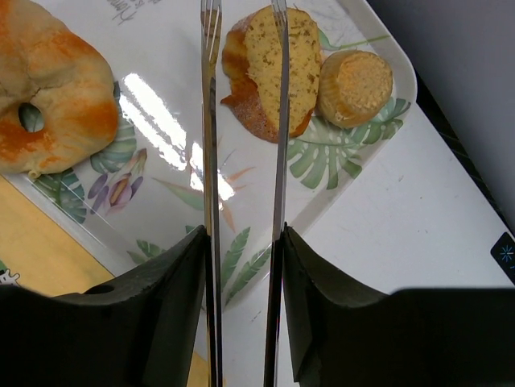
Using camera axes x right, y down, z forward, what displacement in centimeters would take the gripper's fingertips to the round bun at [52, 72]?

[-12.1, -9.4, 4.4]

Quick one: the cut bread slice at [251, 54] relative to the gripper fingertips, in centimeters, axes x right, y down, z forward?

[0.2, -12.5, 8.9]

